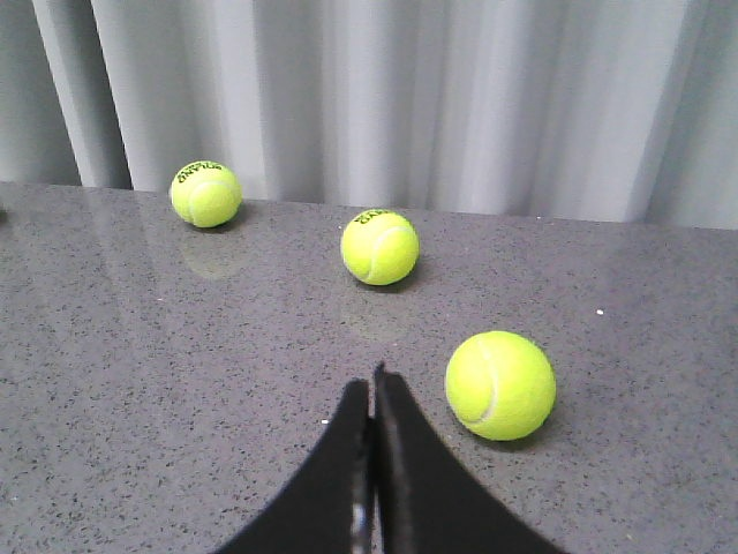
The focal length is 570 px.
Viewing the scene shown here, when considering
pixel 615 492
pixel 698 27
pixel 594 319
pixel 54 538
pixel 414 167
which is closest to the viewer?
pixel 54 538

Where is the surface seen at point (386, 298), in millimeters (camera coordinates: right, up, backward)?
(19, -30, -490)

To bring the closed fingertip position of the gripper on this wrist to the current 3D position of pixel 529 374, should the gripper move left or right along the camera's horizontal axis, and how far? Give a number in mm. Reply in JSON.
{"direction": "right", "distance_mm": 94}

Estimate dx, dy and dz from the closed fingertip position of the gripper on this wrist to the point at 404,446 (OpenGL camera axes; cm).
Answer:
(0.3, 0.4, 3.1)

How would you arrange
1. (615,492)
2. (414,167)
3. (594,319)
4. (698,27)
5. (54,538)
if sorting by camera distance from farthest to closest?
(414,167) → (698,27) → (594,319) → (615,492) → (54,538)

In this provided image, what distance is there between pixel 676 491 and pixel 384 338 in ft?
0.70

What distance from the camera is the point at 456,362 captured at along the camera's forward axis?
356mm

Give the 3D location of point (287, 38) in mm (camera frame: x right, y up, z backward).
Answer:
(-77, 223, -567)

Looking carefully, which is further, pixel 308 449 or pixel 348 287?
pixel 348 287

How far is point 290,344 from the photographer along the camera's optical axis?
43.7 cm

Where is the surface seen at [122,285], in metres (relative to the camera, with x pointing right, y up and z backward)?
(-0.213, -0.019, -0.502)

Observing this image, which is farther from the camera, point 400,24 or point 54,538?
point 400,24

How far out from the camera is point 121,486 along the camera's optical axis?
13.01 inches

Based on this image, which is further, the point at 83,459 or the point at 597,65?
the point at 597,65

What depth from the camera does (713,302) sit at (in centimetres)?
49.5

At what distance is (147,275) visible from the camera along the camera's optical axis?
517 millimetres

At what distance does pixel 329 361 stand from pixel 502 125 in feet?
1.04

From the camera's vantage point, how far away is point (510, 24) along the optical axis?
53.6 cm

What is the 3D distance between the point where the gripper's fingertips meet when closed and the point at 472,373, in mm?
237

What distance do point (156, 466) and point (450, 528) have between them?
0.32 meters

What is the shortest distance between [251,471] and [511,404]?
0.519 ft

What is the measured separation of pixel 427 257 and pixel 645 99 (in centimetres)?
26.3

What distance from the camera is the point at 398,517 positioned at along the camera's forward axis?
0.233 feet

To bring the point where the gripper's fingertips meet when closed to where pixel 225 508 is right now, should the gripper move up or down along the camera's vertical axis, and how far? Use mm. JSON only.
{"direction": "down", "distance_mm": 105}

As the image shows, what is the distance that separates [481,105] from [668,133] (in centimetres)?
20.0

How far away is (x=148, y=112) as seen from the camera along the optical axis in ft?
2.04

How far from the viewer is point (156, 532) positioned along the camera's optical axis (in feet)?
1.01
